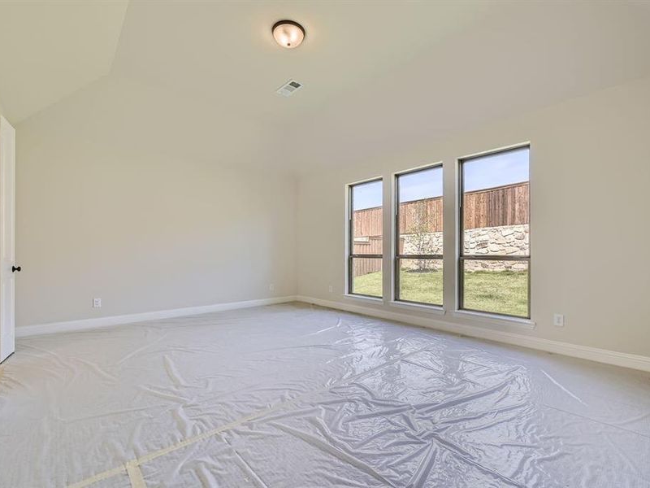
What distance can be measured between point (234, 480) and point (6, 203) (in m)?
3.42

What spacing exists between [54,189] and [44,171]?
0.23m

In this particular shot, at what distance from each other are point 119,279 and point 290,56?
3788 mm

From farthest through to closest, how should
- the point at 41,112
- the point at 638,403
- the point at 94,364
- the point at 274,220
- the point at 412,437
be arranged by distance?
the point at 274,220 > the point at 41,112 > the point at 94,364 > the point at 638,403 > the point at 412,437

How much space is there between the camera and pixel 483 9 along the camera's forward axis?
259 centimetres

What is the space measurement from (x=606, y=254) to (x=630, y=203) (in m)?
0.50

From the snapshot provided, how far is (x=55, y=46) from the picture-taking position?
8.61ft

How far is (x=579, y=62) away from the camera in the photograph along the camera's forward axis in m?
2.80

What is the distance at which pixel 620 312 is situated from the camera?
2895 millimetres

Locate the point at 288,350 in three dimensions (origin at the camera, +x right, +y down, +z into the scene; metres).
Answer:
(-0.39, 1.14, 3.37)

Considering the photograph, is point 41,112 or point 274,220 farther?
point 274,220

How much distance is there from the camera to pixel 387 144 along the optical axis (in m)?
4.72

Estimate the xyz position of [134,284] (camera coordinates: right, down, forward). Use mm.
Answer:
(-2795, 591, 4699)

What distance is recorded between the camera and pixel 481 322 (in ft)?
12.6

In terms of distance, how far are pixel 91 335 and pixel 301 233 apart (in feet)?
12.4

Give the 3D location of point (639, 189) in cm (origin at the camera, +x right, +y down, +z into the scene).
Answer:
(285, -49, 280)

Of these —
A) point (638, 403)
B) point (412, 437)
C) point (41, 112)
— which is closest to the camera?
point (412, 437)

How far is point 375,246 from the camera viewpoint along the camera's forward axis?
17.5ft

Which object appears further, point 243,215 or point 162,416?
point 243,215

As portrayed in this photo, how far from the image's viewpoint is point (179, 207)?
5116 millimetres

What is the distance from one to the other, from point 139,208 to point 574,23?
5429 millimetres

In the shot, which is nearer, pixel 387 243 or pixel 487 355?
pixel 487 355

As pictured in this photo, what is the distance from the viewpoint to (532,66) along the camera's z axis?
295 cm
